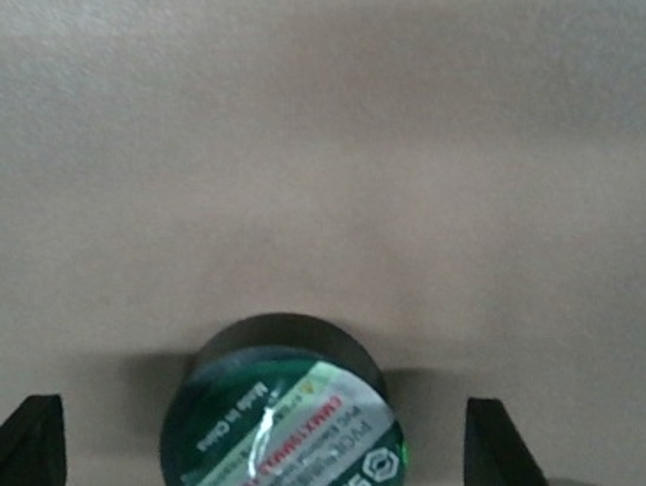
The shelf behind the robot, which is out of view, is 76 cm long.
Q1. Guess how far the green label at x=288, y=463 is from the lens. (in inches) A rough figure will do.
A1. 6 in

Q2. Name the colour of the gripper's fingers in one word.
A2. Black

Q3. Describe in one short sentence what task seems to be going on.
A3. The gripper seems to be lining up to grasp a roll of tape.

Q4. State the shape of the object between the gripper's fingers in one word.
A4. Round

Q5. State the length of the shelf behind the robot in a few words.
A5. 76 cm

